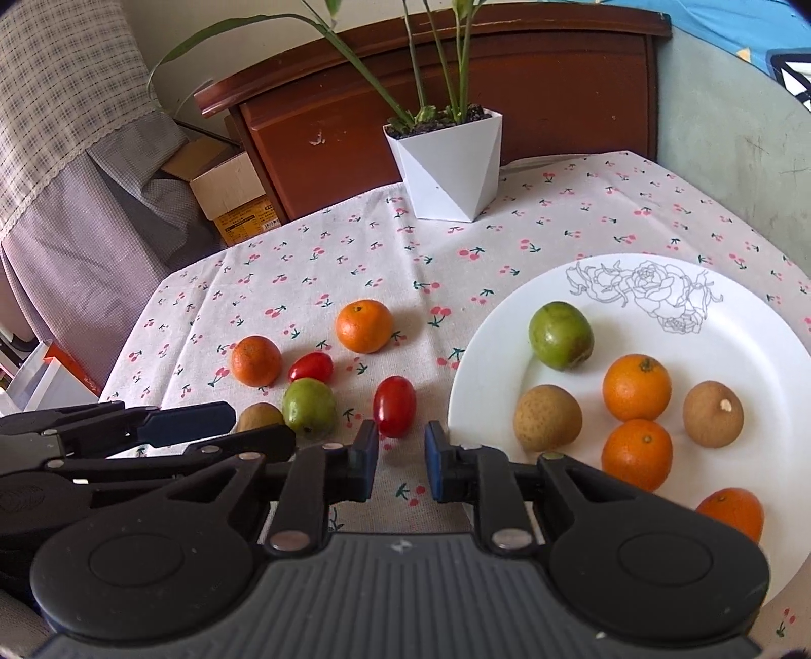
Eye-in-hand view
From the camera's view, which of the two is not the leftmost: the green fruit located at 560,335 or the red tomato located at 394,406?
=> the green fruit
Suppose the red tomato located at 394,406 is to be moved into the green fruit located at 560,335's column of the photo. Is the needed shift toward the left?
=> no
